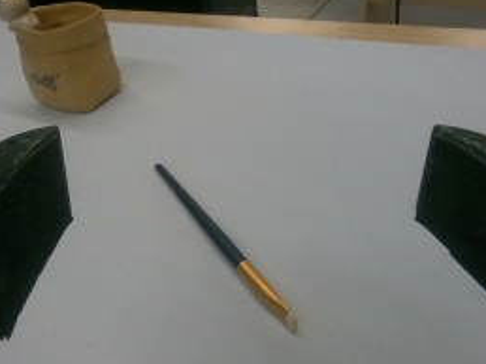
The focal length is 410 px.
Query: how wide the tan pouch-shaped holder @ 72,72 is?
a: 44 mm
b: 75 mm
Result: b
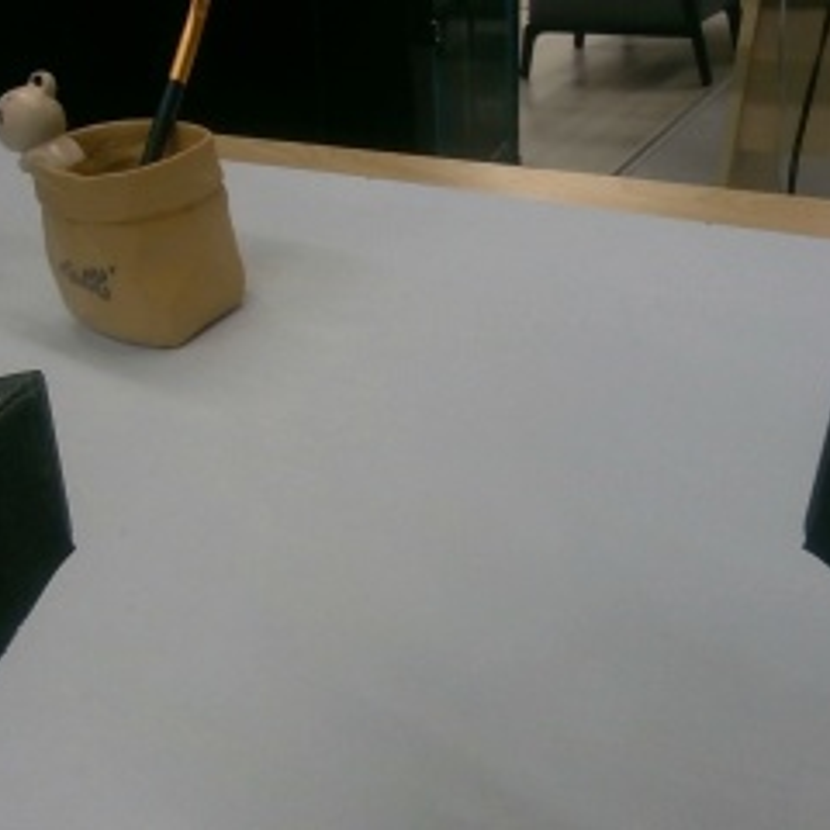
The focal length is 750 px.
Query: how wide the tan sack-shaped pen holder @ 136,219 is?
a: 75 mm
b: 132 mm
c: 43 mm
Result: a
